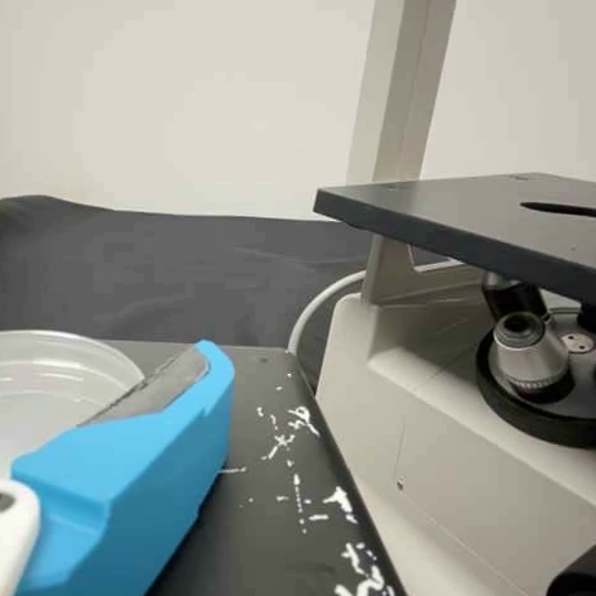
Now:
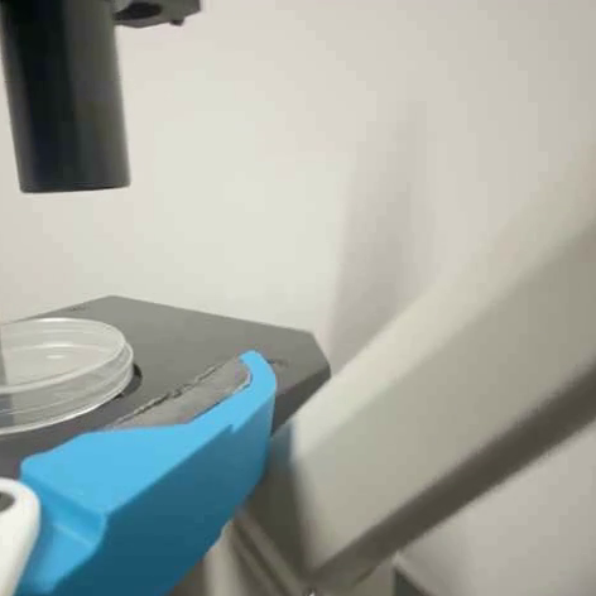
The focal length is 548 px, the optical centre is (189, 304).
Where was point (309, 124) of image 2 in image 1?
out of view
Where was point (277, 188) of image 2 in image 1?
out of view
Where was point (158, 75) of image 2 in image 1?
out of view
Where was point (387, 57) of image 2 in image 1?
out of view
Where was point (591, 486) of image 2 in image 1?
out of view
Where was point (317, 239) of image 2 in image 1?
out of view
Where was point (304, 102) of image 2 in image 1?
out of view
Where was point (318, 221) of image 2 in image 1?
out of view
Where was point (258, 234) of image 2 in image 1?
out of view
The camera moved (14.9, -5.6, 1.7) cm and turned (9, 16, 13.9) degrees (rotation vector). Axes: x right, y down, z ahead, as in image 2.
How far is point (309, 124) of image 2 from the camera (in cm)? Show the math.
In image 1: out of view, so can't triangulate
Estimated depth ≈ 47.6 cm
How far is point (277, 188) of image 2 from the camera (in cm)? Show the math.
In image 1: out of view, so can't triangulate
Estimated depth ≈ 50.5 cm
